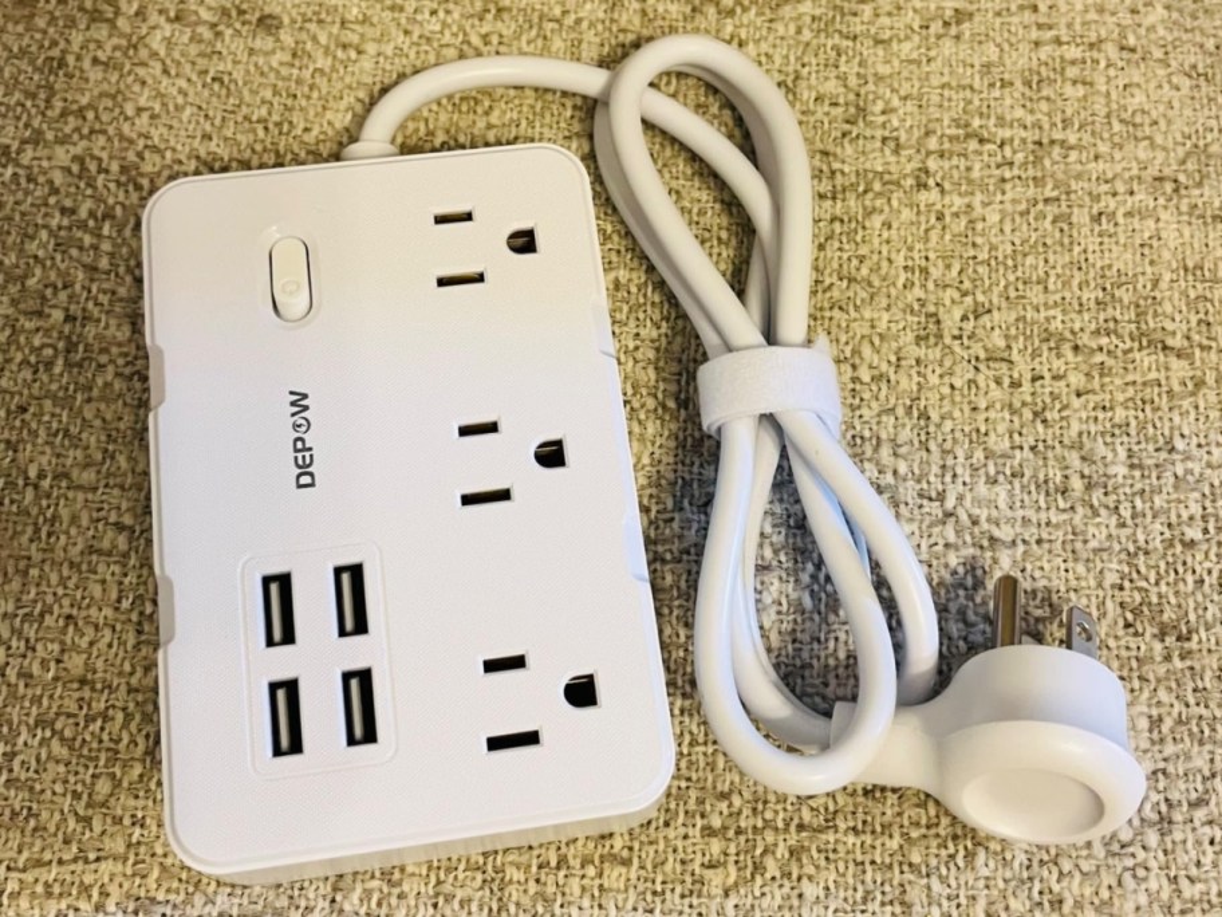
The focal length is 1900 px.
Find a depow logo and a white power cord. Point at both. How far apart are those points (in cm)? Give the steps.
Depow logo: at (302, 440), depth ≈ 35.6 cm
White power cord: at (759, 424), depth ≈ 36.8 cm
Gap across the image ≈ 8.7 cm
Depth gap = 36.8 − 35.6 = 1.2 cm
Straight-line distance = √(gap across the image² + depth gap²) = √(8.7² + 1.2²) = 8.8 cm
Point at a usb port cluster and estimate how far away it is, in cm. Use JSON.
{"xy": [347, 679], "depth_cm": 34.5}
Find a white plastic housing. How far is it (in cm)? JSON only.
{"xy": [391, 516], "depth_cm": 35.2}
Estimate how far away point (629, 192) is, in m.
0.39
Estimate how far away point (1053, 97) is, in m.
0.41
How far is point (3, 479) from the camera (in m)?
0.38
